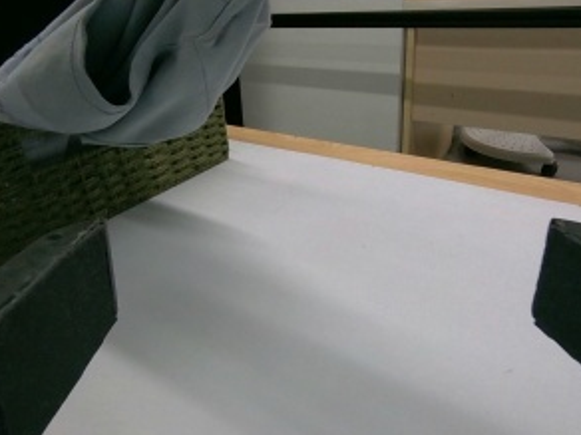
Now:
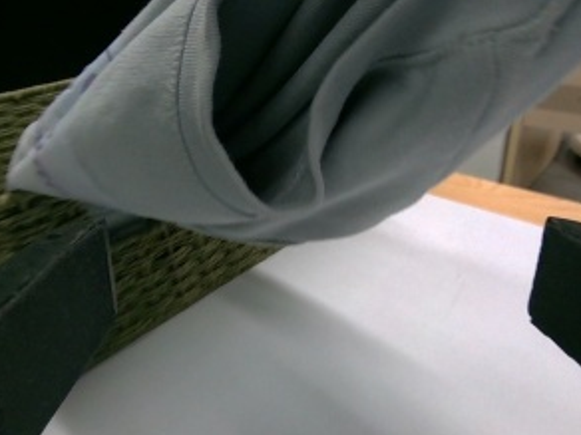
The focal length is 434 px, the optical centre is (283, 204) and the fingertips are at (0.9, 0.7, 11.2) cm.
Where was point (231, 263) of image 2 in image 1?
[131, 193]
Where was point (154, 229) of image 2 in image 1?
[69, 160]
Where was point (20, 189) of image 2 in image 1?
out of view
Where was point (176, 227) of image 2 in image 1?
[84, 155]
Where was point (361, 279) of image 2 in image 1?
[224, 199]
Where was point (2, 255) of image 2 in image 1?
out of view
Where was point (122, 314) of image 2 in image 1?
[48, 221]
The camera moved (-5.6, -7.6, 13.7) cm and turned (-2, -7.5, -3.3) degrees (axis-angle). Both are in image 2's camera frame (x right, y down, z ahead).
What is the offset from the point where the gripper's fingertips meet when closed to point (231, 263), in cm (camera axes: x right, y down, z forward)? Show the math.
Match in image 1: (131, 193)
Lens distortion: small
Corrected for the turn = (131, 193) rotated by (2, 7.5, 3.3) degrees = (193, 172)
Disparity in y = 172 - 263 = -91 px
Pixels from centre = 172 - 204 = -32 px
Depth = (focal length · move down - pixels from centre · move ahead) / disparity = (434 · (-7.6) - (-32) · 13.7) / (-91) = (-3298.4 - (-438.4)) / (-91) = -2860 / (-91) = 31.4 cm
Right of the camera = (x - centre x) · depth / focal length = (231 - 283) · 31.4 / 434 = -3.8 cm
Down from the camera = (y - centre y) · depth / focal length = (263 - 204) · 31.4 / 434 = 4.3 cm
Offset = (right, down, depth) - fingertips = (-3.8, 4.3, 31.4) - (0.9, 0.7, 11.2) = (-4.7, 3.6, 20.2) cm
Between the fingers? no
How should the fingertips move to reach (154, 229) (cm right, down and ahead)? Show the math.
Match in image 1: (69, 160)
Lens distortion: small
Corrected for the turn = (69, 160) rotated by (2, 7.5, 3.3) degrees = (138, 137)
Disparity in y = 137 - 229 = -92 px
Pixels from centre = 137 - 204 = -67 px
Depth = (focal length · move down - pixels from centre · move ahead) / disparity = (434 · (-7.6) - (-67) · 13.7) / (-92) = (-3298.4 - (-917.9)) / (-92) = -2380.5 / (-92) = 25.9 cm
Right of the camera = (x - centre x) · depth / focal length = (154 - 283) · 25.9 / 434 = -7.7 cm
Down from the camera = (y - centre y) · depth / focal length = (229 - 204) · 25.9 / 434 = 1.5 cm
Offset = (right, down, depth) - fingertips = (-7.7, 1.5, 25.9) - (0.9, 0.7, 11.2) = (-8.6, 0.8, 14.7) cm
Between the fingers? no
